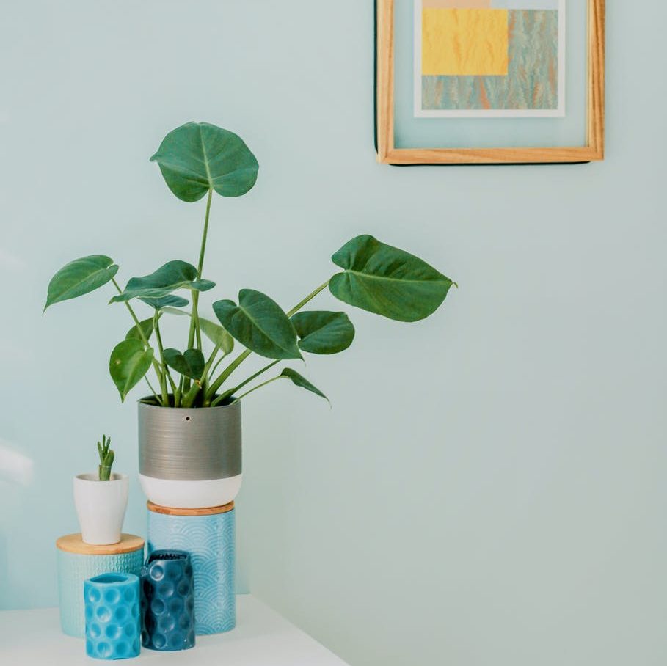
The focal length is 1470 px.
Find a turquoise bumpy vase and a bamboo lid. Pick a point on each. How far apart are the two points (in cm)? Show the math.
Turquoise bumpy vase: at (112, 616), depth ≈ 162.4 cm
Bamboo lid: at (99, 550), depth ≈ 168.7 cm
Offset in the image plane ≈ 6.8 cm
Depth offset = 168.7 - 162.4 = 6.3 cm
Total distance = √(offset in the image plane² + depth offset²) = √(6.8² + 6.3²) = 9.3 cm
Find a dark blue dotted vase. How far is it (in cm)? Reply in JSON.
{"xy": [168, 601], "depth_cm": 165.9}
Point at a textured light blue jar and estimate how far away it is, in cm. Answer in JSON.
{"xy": [203, 560], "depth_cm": 170.3}
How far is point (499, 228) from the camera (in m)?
1.96
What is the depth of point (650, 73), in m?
1.97
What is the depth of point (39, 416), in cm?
185.4
